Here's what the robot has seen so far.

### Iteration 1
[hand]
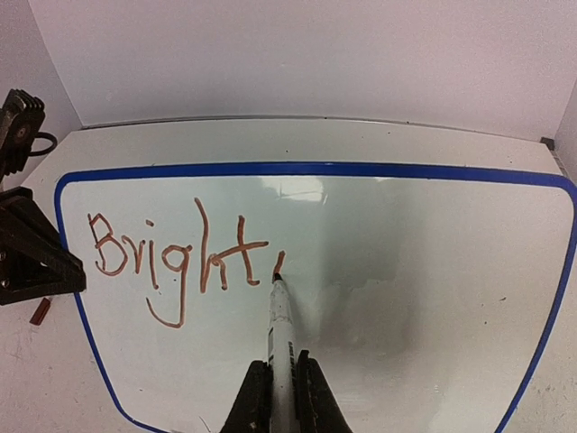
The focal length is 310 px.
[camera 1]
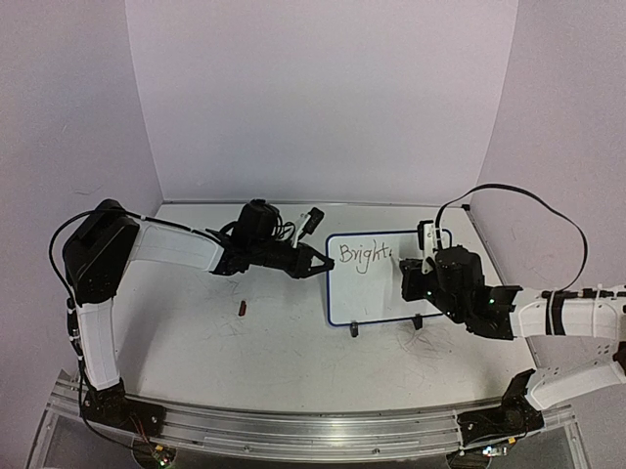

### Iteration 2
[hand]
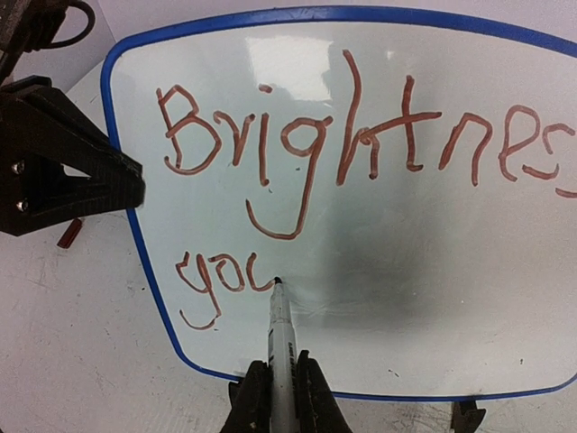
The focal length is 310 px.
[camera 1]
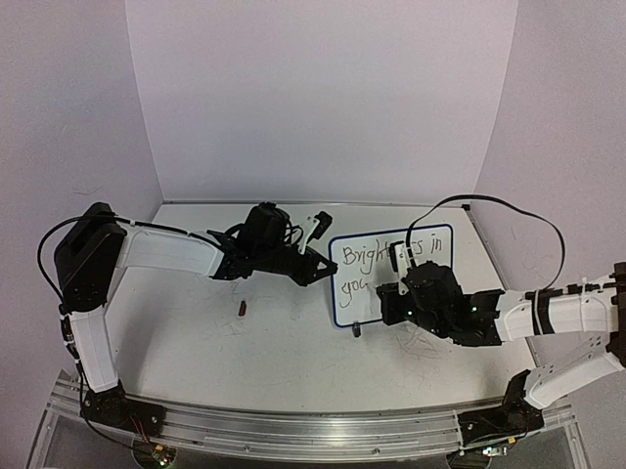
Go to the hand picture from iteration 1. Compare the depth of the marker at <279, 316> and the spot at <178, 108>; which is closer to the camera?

the marker at <279, 316>

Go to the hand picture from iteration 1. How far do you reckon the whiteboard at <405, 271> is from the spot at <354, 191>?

44 millimetres

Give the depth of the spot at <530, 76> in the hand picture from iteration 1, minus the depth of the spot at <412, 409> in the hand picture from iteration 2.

189 millimetres

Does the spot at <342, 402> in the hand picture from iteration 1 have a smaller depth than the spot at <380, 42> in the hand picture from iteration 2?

no

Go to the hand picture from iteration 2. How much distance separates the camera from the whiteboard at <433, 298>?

131 millimetres

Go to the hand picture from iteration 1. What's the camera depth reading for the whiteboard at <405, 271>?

135 millimetres

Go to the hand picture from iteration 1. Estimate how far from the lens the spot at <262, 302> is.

156 millimetres

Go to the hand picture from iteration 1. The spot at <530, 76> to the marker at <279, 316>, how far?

567 millimetres

